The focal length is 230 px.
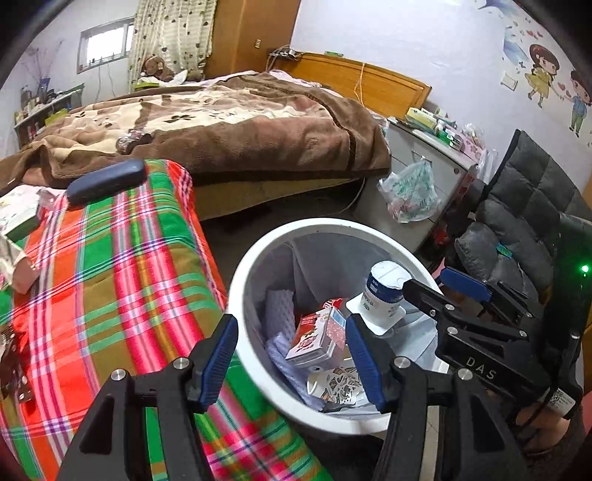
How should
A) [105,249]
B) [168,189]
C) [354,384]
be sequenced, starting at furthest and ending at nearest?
[168,189], [354,384], [105,249]

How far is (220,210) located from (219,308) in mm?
514

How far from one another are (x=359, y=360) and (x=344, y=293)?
0.245 meters

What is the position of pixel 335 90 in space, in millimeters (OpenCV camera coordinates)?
(284, -1134, 1205)

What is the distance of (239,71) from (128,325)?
2.097m

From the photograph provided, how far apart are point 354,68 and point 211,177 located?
1.277 m

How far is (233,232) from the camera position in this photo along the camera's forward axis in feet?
2.935

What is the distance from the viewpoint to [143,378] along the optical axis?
6.0 centimetres

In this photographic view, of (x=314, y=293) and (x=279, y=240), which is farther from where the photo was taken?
(x=314, y=293)

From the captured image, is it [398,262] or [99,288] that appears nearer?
[99,288]

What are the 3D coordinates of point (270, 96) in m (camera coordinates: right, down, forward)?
(-0.128, -0.916, 1.036)

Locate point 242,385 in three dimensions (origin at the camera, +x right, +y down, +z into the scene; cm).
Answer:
(-3.6, 9.0, 14.2)

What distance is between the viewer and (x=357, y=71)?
1029 millimetres

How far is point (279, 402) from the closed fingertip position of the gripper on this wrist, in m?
0.066

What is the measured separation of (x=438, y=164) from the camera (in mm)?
686

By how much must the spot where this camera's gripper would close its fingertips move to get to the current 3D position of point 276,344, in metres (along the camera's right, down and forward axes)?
(-0.019, 0.062, 0.117)

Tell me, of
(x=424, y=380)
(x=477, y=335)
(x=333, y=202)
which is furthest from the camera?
(x=333, y=202)

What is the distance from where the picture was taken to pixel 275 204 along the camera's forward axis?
3.493ft

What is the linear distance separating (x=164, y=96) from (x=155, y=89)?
0.959ft

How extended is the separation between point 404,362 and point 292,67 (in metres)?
2.086

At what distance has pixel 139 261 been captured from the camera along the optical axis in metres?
0.187

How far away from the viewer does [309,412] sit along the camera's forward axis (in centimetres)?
13.5

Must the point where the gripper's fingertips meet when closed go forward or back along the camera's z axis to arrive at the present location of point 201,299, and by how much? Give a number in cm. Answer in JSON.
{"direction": "forward", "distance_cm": 5.3}

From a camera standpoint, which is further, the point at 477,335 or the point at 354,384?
the point at 354,384

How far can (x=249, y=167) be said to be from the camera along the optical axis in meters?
0.594

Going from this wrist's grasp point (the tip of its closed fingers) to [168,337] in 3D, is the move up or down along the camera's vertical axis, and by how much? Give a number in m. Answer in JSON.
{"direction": "down", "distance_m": 0.026}

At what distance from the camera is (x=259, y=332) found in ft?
0.827
